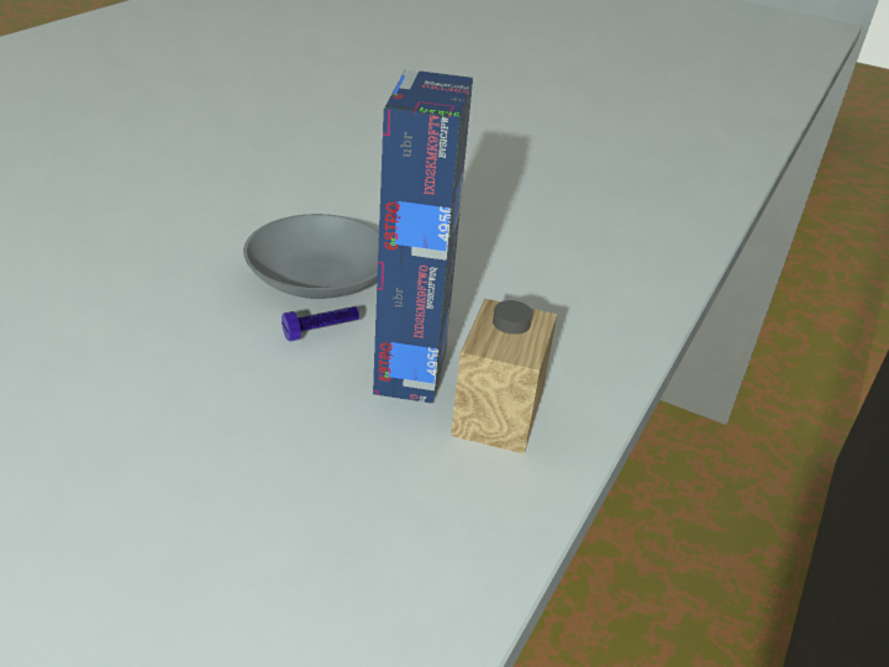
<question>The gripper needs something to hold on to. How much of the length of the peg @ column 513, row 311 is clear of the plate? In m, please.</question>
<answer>Roughly 0.01 meters.</answer>
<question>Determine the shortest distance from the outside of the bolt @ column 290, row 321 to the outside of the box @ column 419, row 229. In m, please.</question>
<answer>Roughly 0.03 meters.</answer>
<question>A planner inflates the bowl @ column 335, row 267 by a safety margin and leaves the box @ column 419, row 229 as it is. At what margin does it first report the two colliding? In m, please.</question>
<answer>Roughly 0.04 meters.</answer>
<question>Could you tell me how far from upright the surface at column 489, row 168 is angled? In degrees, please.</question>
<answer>Roughly 90 deg.</answer>
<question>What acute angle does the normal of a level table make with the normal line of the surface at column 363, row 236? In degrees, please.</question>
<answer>Roughly 54 deg.</answer>
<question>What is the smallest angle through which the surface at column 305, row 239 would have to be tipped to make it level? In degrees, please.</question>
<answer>Roughly 40 deg.</answer>
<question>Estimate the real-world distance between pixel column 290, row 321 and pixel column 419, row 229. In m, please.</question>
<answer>Roughly 0.16 meters.</answer>
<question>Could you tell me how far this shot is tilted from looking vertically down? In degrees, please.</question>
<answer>Roughly 54 deg.</answer>
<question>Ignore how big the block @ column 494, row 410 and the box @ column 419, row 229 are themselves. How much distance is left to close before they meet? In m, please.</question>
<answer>Roughly 0.02 meters.</answer>
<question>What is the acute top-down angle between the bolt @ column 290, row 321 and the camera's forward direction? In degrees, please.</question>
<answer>Roughly 61 deg.</answer>
